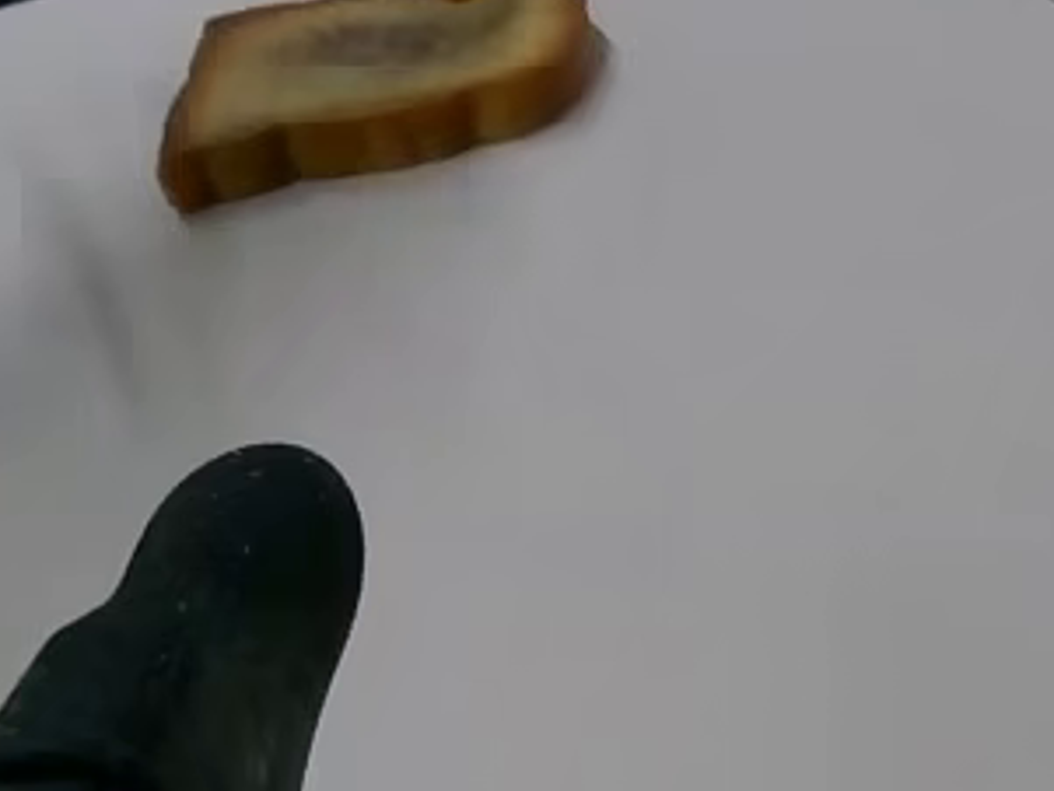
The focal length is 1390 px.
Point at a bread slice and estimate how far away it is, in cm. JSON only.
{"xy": [393, 75], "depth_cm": 44.0}
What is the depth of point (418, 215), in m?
0.42
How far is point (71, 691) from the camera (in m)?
0.07
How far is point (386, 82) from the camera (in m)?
0.44
